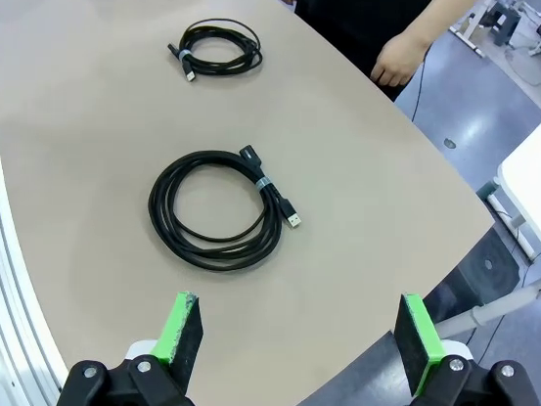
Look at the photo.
Query: Not the pixel distance, the real one: how far is the spot at x=103, y=263 from the spot at x=159, y=147, in cm? Just the number.
Result: 16.9
Query: In three-dimensional space, how far apart are the spot at x=250, y=102 and the spot at x=511, y=262, in cm? Just the number.
Result: 105.6
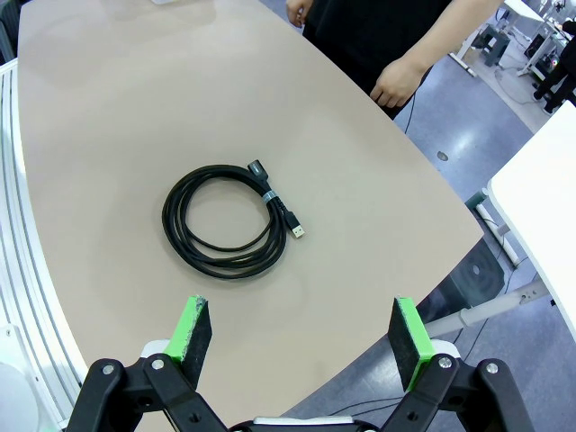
Query: Not the pixel distance, the real one: how far is the spot at x=400, y=17 from the spot at x=486, y=321, in cm? Just the number.
Result: 145.5
Query: In three-dimensional space, how far apart are the spot at x=415, y=108 and the spot at x=361, y=115, in cm? Just the number.
Result: 178.0
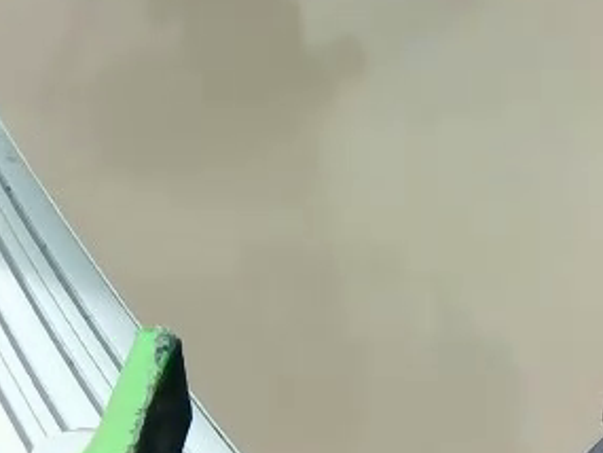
Query: Not the pixel distance, the real one: how far is the spot at x=242, y=415 from the spot at x=11, y=246, in cm? Just the number.
Result: 35.1
Query: In three-dimensional space, how far apart are the spot at x=225, y=195 and the spot at x=92, y=197, in cm? Just the number.
Result: 8.4
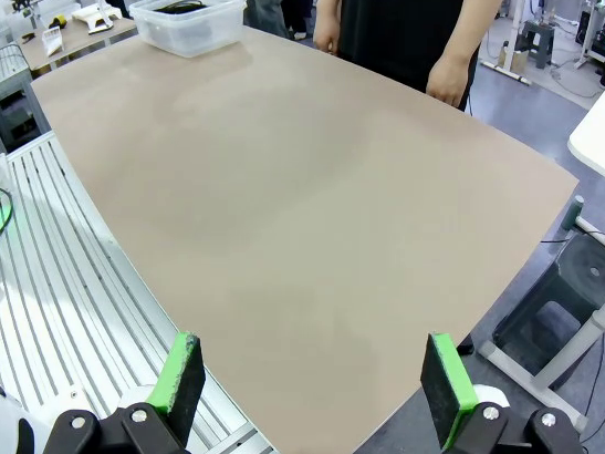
Query: Not the pixel distance, the real one: how far is the spot at x=278, y=57 from the spot at x=405, y=446, in cm? Just the number.
Result: 109.4
Query: In three-dimensional space, how far apart are the spot at x=250, y=164 and the spot at x=476, y=439, in cm? Just the number.
Result: 52.1
